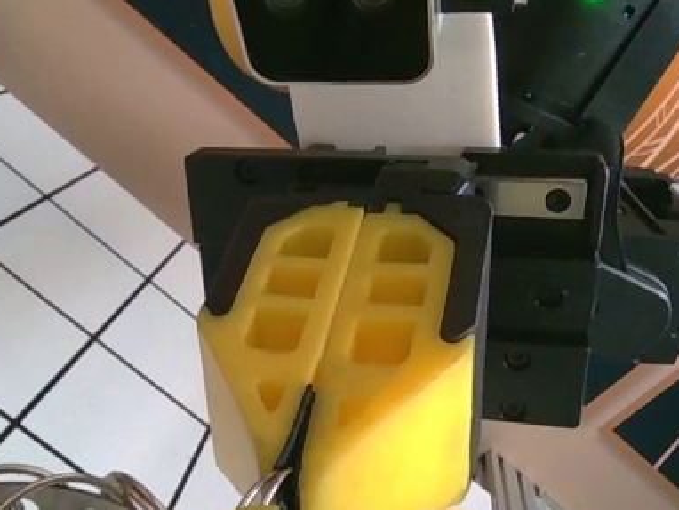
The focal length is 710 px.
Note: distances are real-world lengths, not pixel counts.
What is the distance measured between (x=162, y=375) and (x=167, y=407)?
2.8cm

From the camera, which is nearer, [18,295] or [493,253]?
[493,253]

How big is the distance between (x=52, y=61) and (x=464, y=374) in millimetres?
678

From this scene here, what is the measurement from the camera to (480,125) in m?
0.175

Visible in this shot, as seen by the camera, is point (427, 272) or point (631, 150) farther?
point (631, 150)

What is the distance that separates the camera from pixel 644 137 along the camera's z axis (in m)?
0.654

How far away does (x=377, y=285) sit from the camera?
132 millimetres

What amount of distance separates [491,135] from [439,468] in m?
0.090

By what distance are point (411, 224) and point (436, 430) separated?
0.044 m

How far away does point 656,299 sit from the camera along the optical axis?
0.246 m

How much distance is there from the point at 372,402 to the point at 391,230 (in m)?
0.042

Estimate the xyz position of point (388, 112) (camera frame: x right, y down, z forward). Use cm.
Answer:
(1.2, -3.5, 17.8)

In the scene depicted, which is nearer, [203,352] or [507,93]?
[203,352]

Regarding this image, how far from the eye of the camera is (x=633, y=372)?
740mm

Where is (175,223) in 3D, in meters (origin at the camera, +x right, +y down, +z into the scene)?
(-0.171, -0.033, 0.735)

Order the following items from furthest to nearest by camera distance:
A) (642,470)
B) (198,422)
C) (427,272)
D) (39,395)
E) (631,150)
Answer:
(642,470) > (631,150) > (198,422) > (39,395) > (427,272)

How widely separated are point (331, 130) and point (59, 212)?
420mm

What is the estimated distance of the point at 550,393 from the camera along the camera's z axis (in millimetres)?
175

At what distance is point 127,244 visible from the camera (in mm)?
580

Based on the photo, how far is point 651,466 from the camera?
30.65 inches

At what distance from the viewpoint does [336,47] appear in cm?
15.2

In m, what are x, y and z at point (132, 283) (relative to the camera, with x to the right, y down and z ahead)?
(-0.161, 0.022, 0.546)

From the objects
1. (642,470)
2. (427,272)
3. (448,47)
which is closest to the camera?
(427,272)
